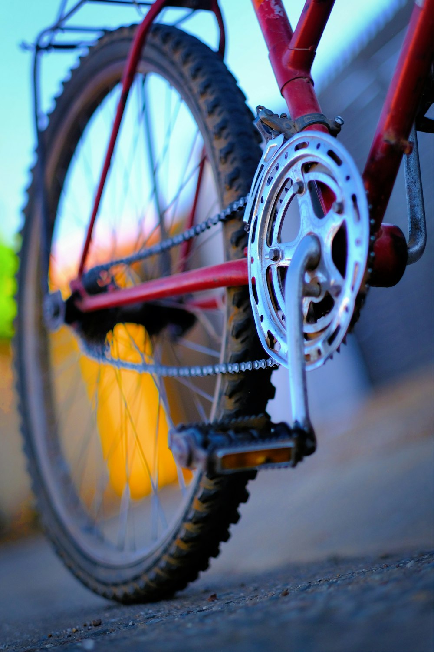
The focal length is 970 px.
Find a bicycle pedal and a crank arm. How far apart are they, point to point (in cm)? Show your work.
Bicycle pedal: at (239, 445), depth ≈ 74.8 cm
Crank arm: at (294, 328), depth ≈ 78.2 cm
Offset in the image plane ≈ 10.0 cm
Depth offset = 78.2 − 74.8 = 3.4 cm
Straight-line distance = √(offset in the image plane² + depth offset²) = √(10.0² + 3.4²) = 10.6 cm
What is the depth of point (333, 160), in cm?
79.7
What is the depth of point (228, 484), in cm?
100.6
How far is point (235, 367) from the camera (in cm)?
96.8
